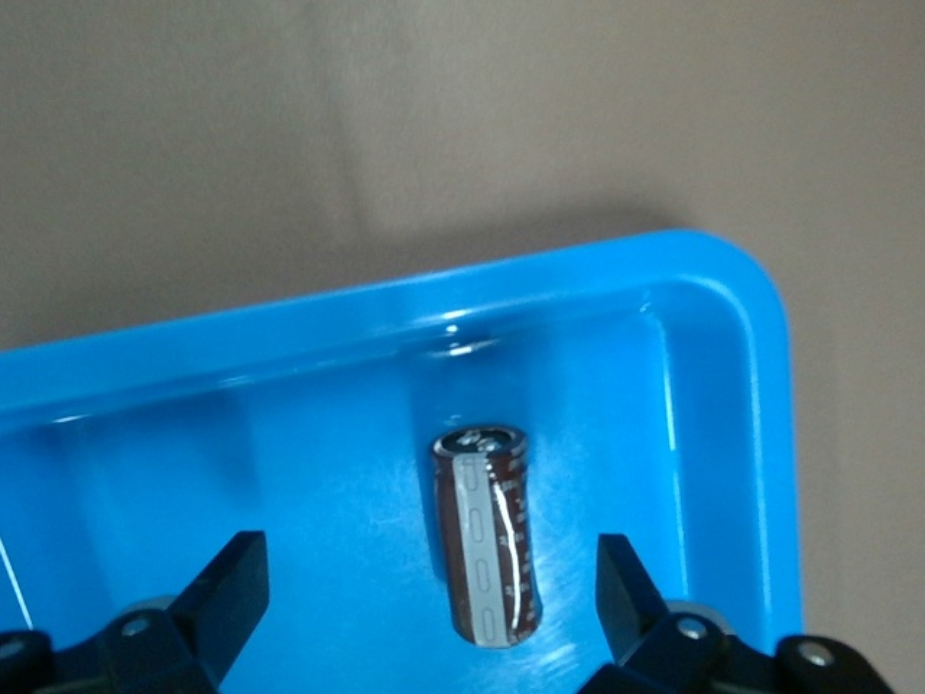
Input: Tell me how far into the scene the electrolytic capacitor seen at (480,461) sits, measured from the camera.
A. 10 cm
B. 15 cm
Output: B. 15 cm
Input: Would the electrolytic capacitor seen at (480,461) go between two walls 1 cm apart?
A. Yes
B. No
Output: B. No
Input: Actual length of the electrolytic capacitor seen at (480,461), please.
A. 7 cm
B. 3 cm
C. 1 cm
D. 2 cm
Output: A. 7 cm
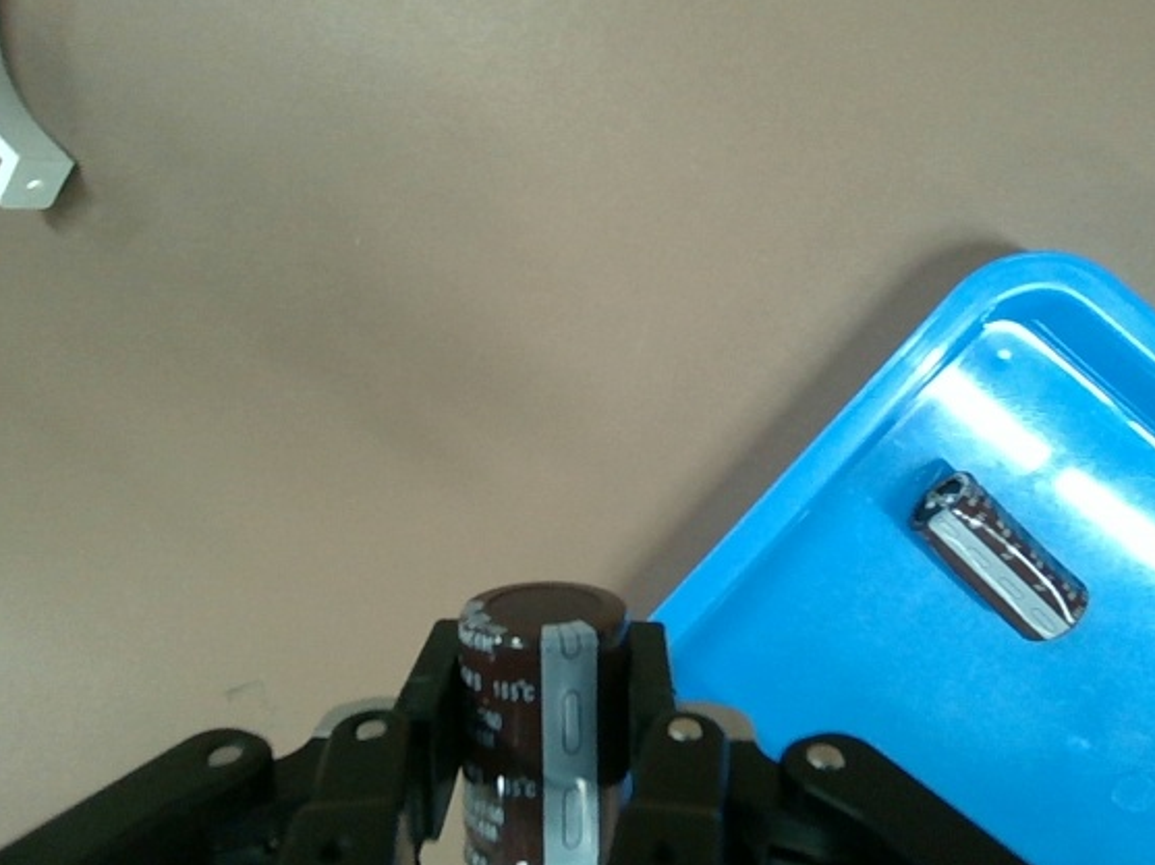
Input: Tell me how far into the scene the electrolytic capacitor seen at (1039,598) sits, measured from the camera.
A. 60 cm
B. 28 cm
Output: B. 28 cm
